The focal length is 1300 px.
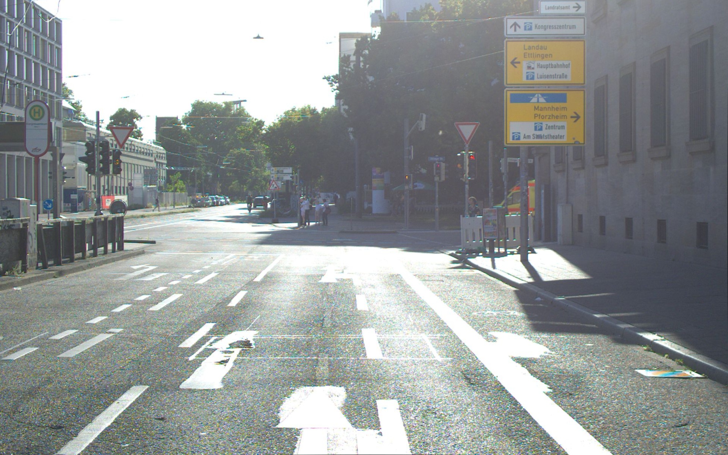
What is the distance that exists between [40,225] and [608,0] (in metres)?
18.5

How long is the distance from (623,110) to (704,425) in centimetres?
2664

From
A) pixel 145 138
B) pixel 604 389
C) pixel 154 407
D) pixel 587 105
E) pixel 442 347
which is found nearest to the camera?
pixel 154 407

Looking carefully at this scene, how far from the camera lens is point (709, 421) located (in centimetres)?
927

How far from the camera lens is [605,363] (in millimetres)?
12464

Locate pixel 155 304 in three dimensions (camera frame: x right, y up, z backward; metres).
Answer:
(-2.97, -1.17, -18.71)

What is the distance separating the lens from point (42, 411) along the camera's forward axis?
30.4 feet

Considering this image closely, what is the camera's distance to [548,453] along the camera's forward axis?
792cm

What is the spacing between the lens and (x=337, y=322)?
16335 millimetres

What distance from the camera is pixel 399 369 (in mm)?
11810

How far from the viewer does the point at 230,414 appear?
9211mm

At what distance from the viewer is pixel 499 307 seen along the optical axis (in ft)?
61.3

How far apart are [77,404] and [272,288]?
1270cm

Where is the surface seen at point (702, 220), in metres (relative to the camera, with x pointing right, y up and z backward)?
(7.11, 0.05, -27.13)

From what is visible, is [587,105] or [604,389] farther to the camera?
[587,105]

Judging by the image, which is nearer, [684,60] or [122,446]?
[122,446]

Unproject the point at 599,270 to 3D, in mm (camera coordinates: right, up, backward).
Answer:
(4630, -922, -25321)

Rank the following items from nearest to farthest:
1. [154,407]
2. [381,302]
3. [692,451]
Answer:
[692,451]
[154,407]
[381,302]

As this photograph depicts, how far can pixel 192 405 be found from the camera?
9625 mm

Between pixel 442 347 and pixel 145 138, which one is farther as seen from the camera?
pixel 145 138

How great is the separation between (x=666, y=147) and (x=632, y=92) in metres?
3.88

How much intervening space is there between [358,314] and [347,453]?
9638mm

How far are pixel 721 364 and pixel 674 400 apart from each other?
6.13 ft
